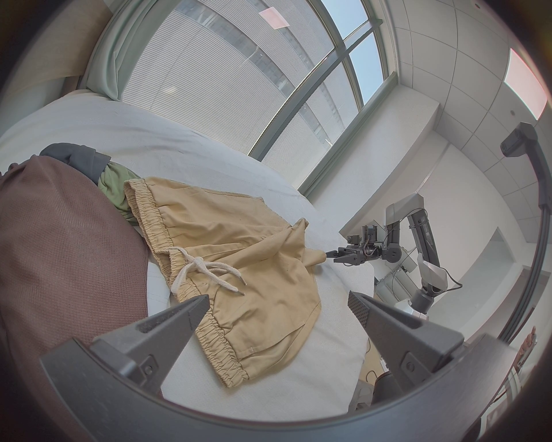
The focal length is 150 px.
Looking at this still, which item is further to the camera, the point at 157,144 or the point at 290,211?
the point at 290,211

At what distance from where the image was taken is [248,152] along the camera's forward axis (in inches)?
58.57

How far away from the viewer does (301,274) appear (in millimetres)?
349

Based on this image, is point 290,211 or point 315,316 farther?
point 290,211

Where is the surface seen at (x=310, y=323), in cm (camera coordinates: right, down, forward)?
(6.7, 19.8, 25.1)

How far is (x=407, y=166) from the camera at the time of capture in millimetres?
1949

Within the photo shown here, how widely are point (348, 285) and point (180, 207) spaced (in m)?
0.593

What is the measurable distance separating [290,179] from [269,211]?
162.6 cm

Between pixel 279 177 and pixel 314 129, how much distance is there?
2.785 ft

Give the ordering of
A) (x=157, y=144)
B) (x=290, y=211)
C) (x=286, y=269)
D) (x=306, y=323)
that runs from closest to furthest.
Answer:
(x=306, y=323)
(x=286, y=269)
(x=157, y=144)
(x=290, y=211)

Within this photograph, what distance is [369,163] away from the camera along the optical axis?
1.799 meters

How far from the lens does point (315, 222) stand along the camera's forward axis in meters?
0.922

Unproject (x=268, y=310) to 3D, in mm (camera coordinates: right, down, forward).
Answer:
(-13, 151, 227)

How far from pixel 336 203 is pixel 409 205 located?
1.782 metres

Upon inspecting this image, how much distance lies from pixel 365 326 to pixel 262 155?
160.9 centimetres

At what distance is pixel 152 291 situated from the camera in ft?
0.432

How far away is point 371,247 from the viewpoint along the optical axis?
0.434 metres

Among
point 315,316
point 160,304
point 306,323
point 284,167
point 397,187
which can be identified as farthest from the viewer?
point 397,187

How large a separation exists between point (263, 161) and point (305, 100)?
0.781m

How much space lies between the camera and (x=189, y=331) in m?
0.061

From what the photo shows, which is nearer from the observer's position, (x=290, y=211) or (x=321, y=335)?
(x=321, y=335)

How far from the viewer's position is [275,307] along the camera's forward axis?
9.65 inches

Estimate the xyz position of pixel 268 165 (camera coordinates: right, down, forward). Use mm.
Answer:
(-80, -644, 1675)
